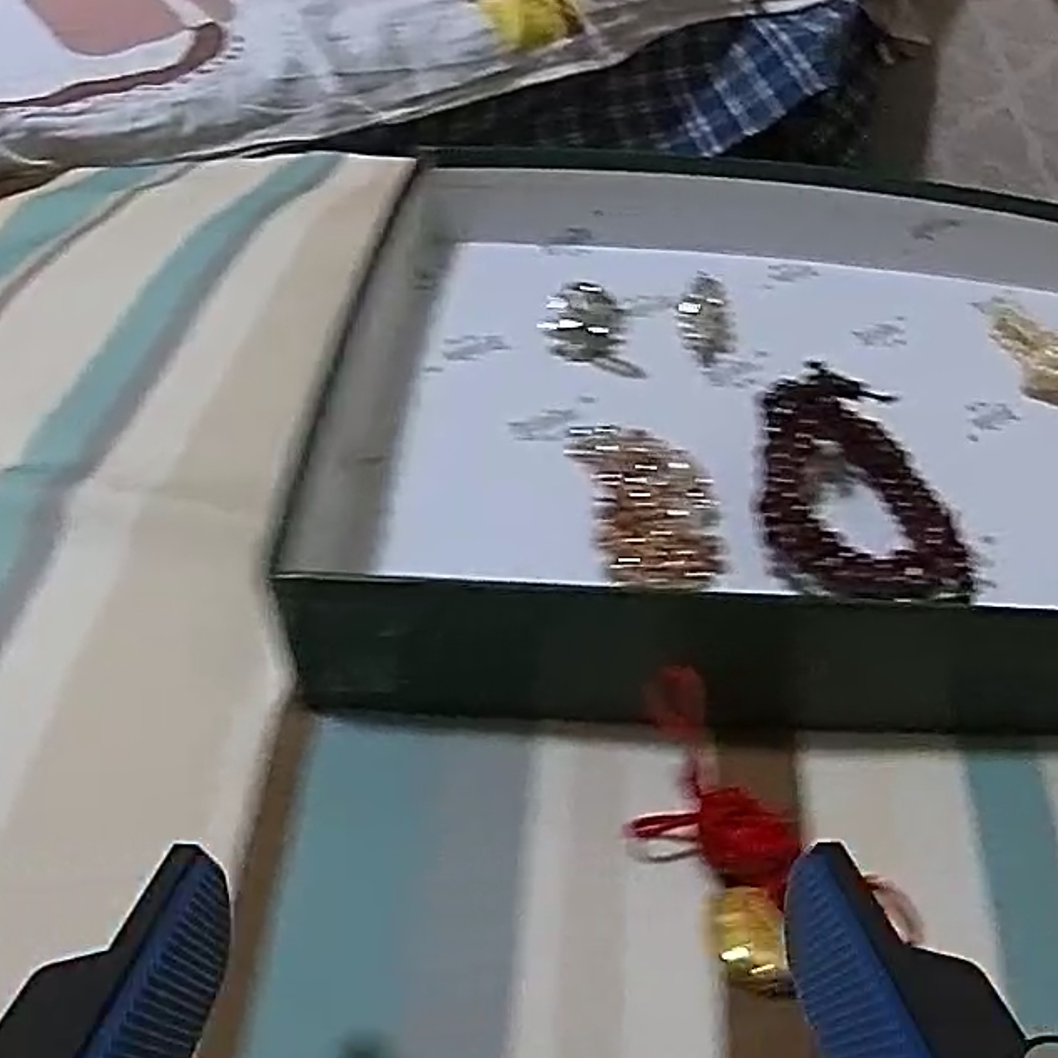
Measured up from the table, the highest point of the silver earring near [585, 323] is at 1.7 centimetres.
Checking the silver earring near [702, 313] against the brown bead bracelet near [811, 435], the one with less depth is the brown bead bracelet.
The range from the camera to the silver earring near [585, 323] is 28.2 centimetres.
